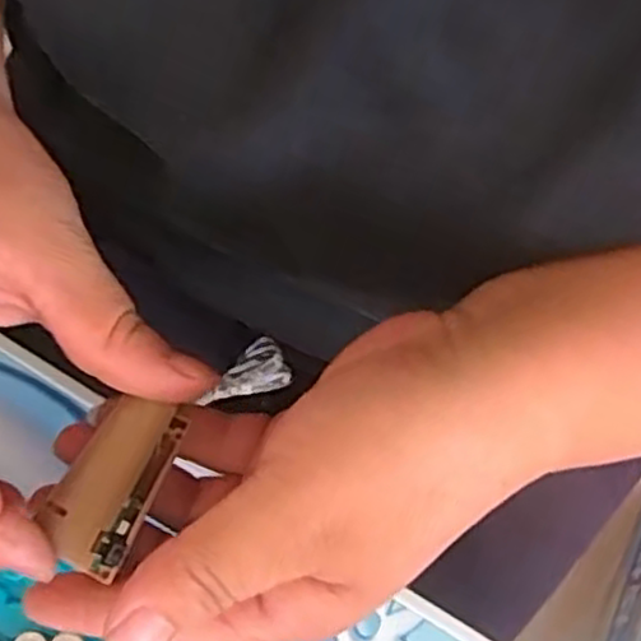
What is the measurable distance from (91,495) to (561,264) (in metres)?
0.135

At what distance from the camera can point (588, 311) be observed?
0.210 m

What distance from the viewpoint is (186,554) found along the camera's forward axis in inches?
7.65

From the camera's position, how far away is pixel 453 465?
0.630 feet

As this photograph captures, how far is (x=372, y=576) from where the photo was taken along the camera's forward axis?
19.4cm

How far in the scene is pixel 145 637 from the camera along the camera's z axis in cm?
19.4

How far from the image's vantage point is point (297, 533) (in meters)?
0.190

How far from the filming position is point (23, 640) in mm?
271

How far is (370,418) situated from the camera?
194 millimetres

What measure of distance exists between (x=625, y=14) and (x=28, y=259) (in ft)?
0.471

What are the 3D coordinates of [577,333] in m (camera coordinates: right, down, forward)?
(0.061, 0.004, 0.205)

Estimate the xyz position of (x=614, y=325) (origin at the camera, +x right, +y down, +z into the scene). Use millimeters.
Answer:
(69, 2, 204)

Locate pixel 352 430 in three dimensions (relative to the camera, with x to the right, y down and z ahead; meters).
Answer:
(0.007, 0.025, 0.194)

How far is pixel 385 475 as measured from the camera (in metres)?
0.190
